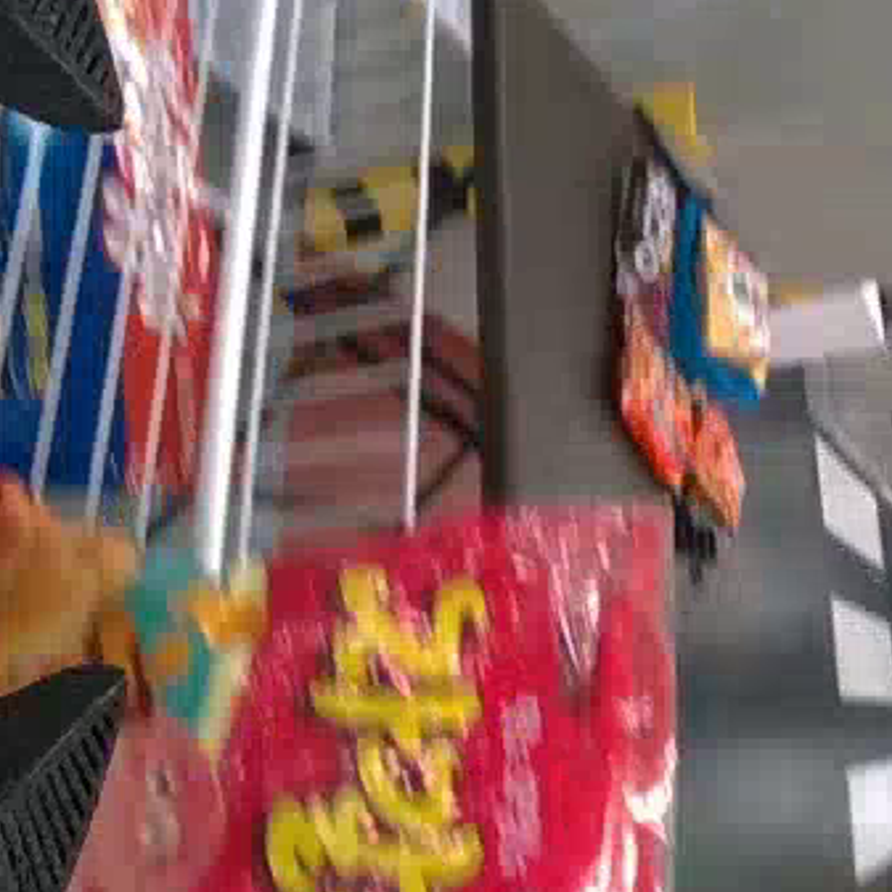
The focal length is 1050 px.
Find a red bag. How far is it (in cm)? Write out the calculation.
Location: (477, 782)
Opposite edges: (221, 770), (673, 770)
Size in pixels = 673 - 221 = 452 px
Actual size ≈ 12.8 cm
Depth = focal length * actual size / size in pixels = 1050 * 12.8 / 452 = 29.7 cm
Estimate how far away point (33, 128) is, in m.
0.40
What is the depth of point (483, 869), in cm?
26.8
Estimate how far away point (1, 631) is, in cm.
29.9
